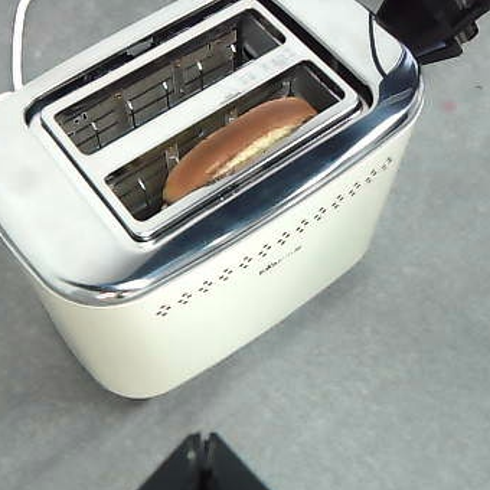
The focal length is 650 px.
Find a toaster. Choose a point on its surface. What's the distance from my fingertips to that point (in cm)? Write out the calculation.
Where the fingertips would meet: at (202, 454), depth ≈ 13.3 cm
Toaster: at (152, 286), depth ≈ 31.9 cm
Ahead = object depth - fingertip depth = 31.9 - 13.3 = 18.6 cm
Right of the fingertips ≈ -2.5 cm
Down from the fingertips ≈ -4.5 cm
Straight-line distance = √(ahead² + right² + down²) = √(18.6² + (-2.5)² + (-4.5)²) = 19.3 cm
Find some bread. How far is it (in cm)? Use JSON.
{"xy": [260, 127], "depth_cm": 34.1}
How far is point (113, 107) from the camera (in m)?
0.388
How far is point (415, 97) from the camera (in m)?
0.364
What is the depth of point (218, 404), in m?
0.477
